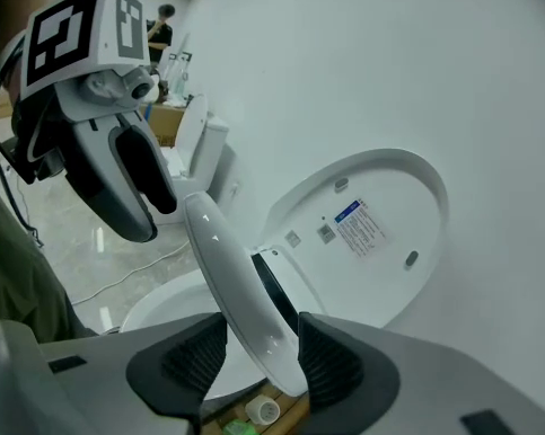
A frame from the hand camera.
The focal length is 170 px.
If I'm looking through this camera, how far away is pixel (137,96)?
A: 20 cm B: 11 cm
B: 11 cm
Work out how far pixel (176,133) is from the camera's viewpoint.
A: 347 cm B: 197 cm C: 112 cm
C: 112 cm
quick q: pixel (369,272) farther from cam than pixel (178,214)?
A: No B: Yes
A: No
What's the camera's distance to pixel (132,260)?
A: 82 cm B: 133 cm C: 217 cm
A: 82 cm
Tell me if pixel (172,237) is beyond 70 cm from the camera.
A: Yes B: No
A: Yes
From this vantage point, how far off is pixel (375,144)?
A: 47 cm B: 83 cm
A: 47 cm
